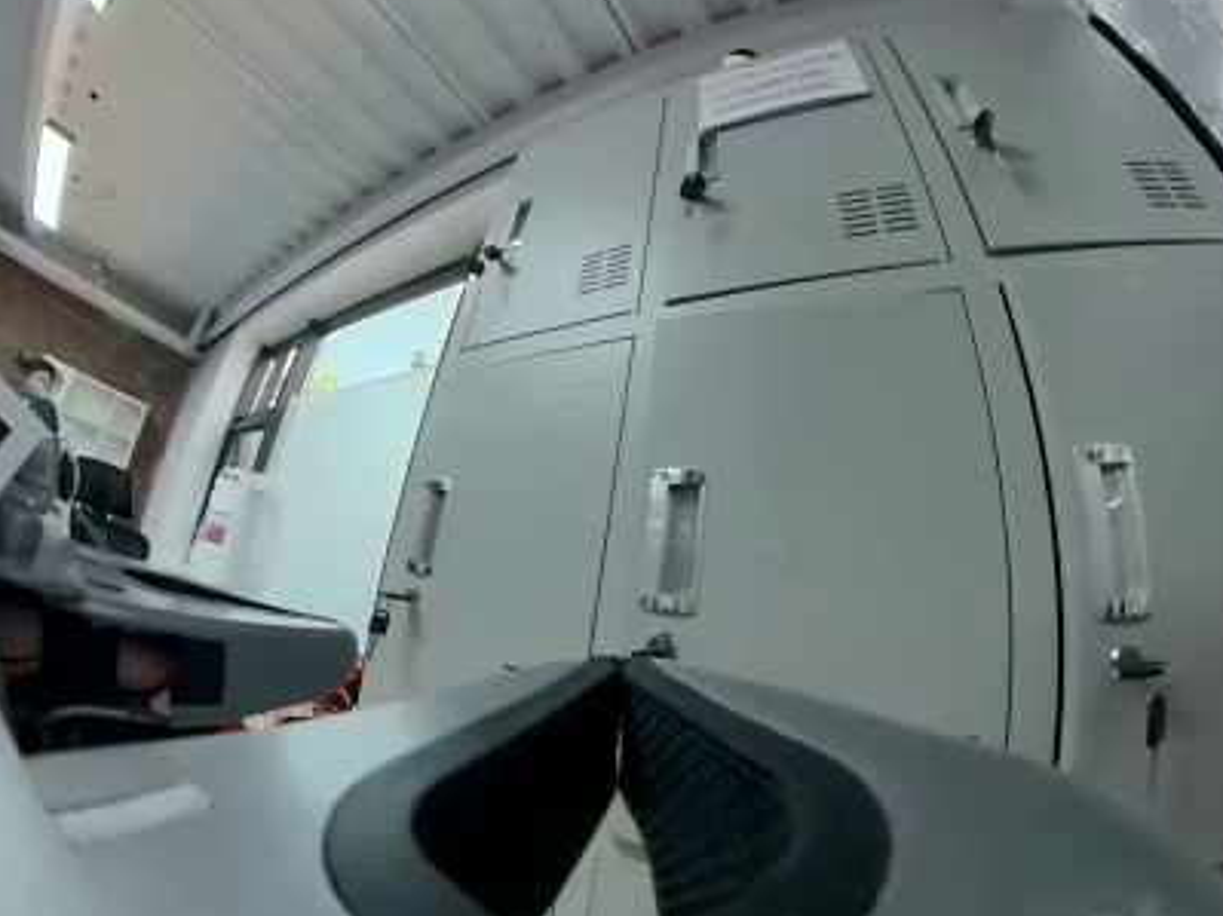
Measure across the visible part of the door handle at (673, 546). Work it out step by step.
True size ≈ 10.8 cm
Endpoints: (669, 615), (678, 468)
Size in pixels = √((678 − 669)² + (615 − 468)²) = 147 px
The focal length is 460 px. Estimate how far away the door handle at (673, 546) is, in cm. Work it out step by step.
Depth = focal length × true size ÷ size in pixels = 460 × 10.8 ÷ 147 = 33.8 cm
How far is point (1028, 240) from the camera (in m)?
0.287
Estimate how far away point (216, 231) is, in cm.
228.6
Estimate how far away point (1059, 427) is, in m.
0.239
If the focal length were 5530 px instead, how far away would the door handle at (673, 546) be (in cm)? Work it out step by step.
Depth = focal length × true size ÷ size in pixels = 5530 × 10.8 ÷ 147 = 406.3 cm
